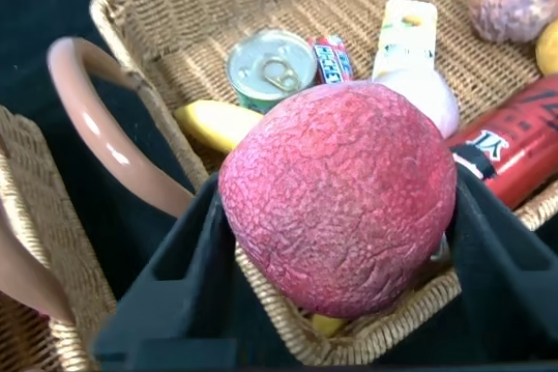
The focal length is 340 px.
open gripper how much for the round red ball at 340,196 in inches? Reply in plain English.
The width across the round red ball at 340,196 works out to 2.3 in.
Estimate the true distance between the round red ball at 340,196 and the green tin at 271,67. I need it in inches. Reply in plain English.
The round red ball at 340,196 and the green tin at 271,67 sit about 6.9 in from each other.
